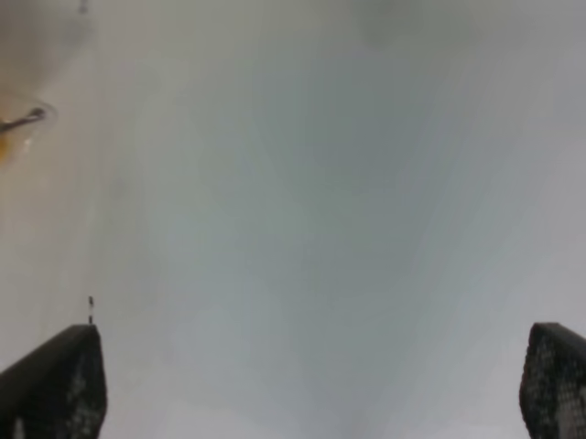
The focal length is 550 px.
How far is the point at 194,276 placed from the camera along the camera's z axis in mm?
273

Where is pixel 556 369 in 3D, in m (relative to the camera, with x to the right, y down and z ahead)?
(0.050, 0.028, 0.105)

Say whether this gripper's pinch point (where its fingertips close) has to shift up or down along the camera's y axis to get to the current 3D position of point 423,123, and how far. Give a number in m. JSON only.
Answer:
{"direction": "up", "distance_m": 0.073}

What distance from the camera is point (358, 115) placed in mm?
239

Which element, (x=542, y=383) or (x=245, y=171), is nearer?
(x=542, y=383)

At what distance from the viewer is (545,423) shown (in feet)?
0.360

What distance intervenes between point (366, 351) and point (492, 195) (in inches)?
3.70

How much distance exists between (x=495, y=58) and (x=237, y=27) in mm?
108

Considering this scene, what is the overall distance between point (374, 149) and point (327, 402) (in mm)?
129

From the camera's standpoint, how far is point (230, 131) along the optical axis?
0.823ft

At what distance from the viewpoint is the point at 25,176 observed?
274 mm

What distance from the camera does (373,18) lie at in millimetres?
229

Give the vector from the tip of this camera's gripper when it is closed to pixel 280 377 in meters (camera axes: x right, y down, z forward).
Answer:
(-0.010, 0.047, 0.159)

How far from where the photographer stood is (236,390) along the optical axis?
0.936 ft

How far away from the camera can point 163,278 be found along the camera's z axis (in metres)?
0.276

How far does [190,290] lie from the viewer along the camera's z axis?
0.275m

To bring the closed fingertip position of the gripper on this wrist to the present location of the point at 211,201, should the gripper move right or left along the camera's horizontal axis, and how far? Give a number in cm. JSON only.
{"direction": "left", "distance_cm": 4.2}

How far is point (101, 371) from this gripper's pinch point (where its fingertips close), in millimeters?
46

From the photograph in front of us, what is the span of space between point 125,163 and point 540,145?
0.606 feet

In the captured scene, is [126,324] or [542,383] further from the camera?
[126,324]

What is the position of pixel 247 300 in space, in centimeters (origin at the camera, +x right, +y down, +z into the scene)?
(-2.1, 3.8, 27.1)

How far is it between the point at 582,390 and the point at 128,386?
24.9 centimetres

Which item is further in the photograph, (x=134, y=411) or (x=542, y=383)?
(x=134, y=411)

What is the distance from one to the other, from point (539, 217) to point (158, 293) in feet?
0.596

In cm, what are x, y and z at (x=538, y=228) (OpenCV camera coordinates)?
(10.6, 0.2, 23.9)
